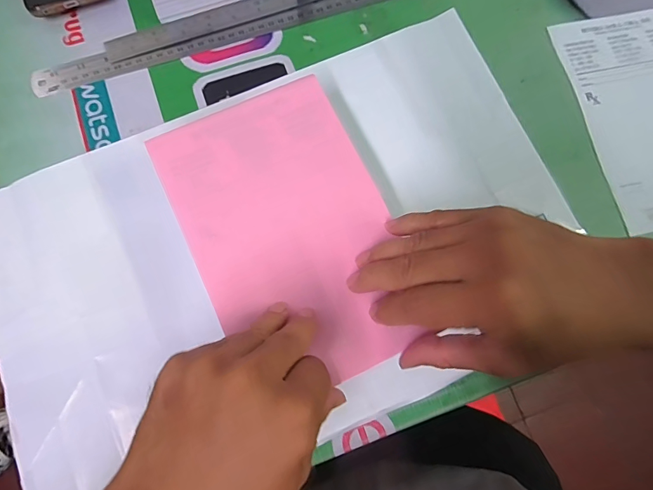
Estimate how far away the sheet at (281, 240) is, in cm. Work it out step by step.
Endpoints: (234, 104), (348, 379)
Physical size ≈ 20.5 cm
Size in the image = sqrt((348 - 234)^2 + (379 - 104)^2) = 298 px
Focal length ≈ 390 px
Distance from the camera = focal length * physical size / size in the image = 390 * 20.5 / 298 = 26.8 cm
